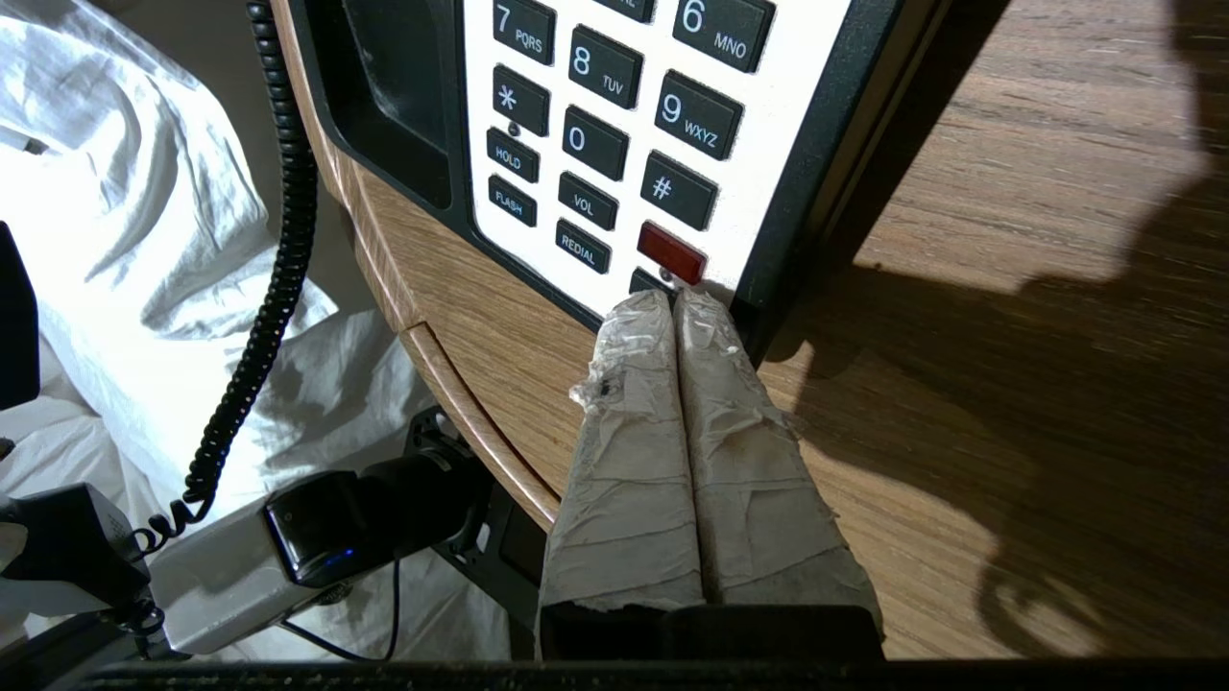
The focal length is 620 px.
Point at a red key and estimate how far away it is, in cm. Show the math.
Position in the image: (672, 251)
Endpoints: (639, 234), (703, 273)
Size in the image = √((703 − 639)² + (273 − 234)²) = 75 px
Actual size ≈ 1.4 cm
Distance = focal length × actual size ÷ size in the image = 620 × 1.4 ÷ 75 = 11.6 cm
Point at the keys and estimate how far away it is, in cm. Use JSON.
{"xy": [595, 145], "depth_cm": 10.9}
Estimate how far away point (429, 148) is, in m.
0.165
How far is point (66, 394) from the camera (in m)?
0.992
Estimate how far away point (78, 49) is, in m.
0.371
